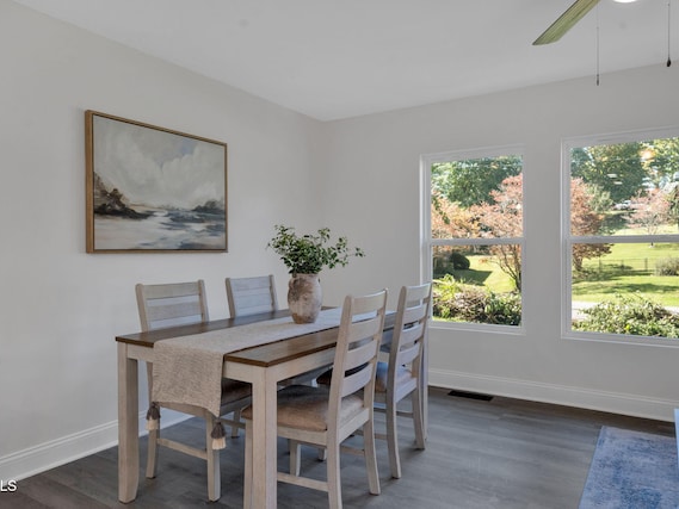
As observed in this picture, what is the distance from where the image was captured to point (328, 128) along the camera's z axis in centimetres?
499

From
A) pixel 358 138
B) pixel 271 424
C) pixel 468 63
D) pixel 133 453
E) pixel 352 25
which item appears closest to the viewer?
pixel 271 424

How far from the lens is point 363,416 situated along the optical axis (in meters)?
2.34

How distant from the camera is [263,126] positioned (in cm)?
426

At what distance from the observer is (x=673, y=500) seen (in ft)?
7.73

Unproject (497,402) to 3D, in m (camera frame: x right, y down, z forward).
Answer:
(1.23, 1.15, 3.87)

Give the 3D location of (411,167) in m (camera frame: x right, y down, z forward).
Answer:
(0.65, -0.79, 4.51)

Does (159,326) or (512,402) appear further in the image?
(512,402)

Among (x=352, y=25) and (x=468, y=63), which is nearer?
(x=352, y=25)

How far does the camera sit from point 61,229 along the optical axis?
2.79 metres

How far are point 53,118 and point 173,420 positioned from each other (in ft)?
6.78

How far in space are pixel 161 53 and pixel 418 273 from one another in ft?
8.84

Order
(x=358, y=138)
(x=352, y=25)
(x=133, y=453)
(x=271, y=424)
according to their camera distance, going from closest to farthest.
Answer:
(x=271, y=424) < (x=133, y=453) < (x=352, y=25) < (x=358, y=138)

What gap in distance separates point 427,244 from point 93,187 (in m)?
2.77

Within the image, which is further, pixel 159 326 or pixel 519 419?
pixel 519 419

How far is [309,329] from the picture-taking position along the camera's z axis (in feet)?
8.42

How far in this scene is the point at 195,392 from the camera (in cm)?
205

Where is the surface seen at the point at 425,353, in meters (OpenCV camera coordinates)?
(0.53, 0.62, 3.09)

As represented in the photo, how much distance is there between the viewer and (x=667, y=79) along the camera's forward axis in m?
3.48

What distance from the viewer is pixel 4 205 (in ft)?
8.33

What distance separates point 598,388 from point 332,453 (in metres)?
2.55

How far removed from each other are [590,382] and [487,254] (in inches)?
49.0

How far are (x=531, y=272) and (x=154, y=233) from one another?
9.39ft
